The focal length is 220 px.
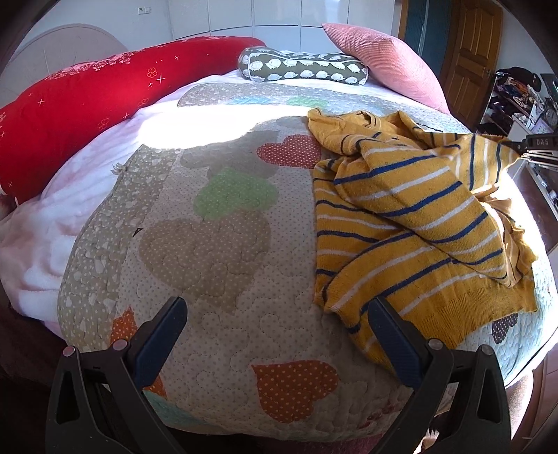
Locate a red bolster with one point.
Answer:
[87, 101]

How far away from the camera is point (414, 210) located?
0.512 ft

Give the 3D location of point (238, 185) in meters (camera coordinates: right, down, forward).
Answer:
(-0.046, -0.060, 0.247)

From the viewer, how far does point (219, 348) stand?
13.7 cm

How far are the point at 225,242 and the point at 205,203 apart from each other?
6.2 cm

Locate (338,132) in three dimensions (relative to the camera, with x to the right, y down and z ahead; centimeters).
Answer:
(8.3, -14.1, 26.4)

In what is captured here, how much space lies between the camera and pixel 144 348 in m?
0.06

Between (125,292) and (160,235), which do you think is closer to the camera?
(125,292)

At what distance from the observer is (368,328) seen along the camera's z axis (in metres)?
0.13

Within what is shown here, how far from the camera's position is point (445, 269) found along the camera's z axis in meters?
0.15

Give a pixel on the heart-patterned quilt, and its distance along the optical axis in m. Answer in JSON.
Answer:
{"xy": [216, 217], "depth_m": 0.217}

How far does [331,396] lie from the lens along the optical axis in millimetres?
121

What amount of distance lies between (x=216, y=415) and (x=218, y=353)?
0.171 ft

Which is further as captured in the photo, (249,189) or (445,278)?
(249,189)

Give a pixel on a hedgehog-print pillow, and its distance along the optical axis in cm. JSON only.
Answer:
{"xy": [303, 68], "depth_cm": 49.1}

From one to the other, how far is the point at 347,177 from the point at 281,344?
0.526 ft

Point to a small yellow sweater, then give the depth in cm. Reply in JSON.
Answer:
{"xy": [412, 224], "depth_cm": 16.4}

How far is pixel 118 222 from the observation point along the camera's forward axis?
204mm

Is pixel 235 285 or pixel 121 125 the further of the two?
pixel 121 125

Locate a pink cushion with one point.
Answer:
(384, 59)

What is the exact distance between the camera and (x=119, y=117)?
401 millimetres

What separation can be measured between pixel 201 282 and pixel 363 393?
0.16 meters
